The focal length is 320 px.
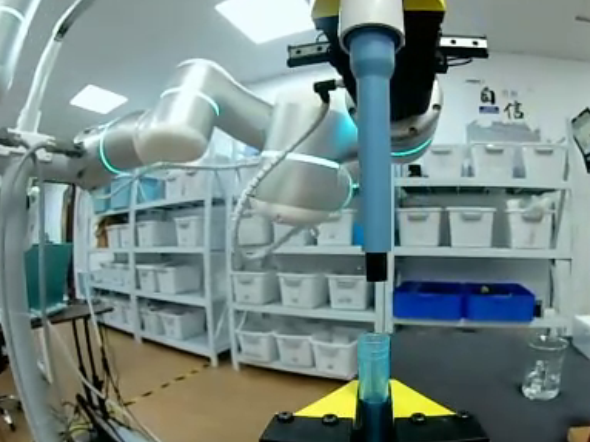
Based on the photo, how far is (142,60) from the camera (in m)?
2.660

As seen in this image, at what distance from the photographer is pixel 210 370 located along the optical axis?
7.609ft

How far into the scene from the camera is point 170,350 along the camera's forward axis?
9.073 ft

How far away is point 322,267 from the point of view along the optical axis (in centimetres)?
254.7

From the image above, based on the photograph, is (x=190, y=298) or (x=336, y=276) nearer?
(x=336, y=276)

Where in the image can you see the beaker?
[543, 362]

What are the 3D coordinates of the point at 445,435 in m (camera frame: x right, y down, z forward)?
(0.037, 0.056, 0.065)

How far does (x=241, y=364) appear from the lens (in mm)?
2441

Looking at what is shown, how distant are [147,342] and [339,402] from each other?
3474 millimetres

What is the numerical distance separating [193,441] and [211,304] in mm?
1237

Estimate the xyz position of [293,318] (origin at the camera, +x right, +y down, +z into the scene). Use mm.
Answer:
(-27, 728, 2401)

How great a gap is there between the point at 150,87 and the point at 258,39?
1.558 m

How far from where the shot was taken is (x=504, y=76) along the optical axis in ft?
6.715

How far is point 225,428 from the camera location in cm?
147.9

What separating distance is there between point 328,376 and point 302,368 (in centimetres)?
19.3

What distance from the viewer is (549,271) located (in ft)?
5.877

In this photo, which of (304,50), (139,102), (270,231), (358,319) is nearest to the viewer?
(304,50)

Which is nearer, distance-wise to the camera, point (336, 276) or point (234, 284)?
point (336, 276)
